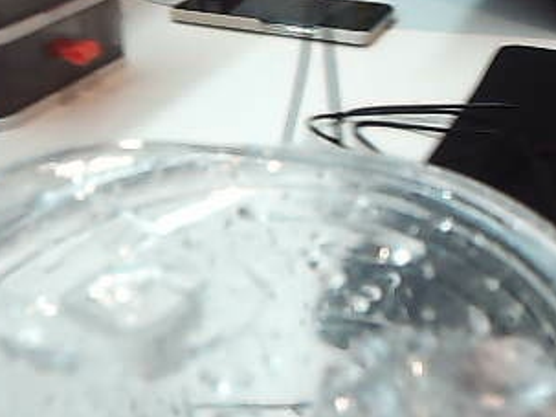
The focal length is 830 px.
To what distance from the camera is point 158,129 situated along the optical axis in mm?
483

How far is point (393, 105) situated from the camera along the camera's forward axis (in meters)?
0.509

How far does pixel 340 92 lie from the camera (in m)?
0.528

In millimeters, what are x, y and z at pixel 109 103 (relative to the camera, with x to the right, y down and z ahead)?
(-102, -63, 516)

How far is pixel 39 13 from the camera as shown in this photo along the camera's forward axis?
1.590 ft

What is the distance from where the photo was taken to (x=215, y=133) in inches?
18.88

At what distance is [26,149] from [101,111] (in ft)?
0.194

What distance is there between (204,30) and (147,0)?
8.9cm

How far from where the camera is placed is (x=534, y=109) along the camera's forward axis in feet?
1.600

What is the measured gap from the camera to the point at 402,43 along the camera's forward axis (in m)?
0.606

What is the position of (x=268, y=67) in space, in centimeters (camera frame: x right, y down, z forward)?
(-0.6, -9.6, 56.9)

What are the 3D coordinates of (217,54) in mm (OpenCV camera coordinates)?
(-42, -108, 588)

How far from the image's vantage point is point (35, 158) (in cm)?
45.1

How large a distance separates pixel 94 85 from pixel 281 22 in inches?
6.11

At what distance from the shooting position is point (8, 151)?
0.463m

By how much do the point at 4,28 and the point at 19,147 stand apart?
6.5 cm
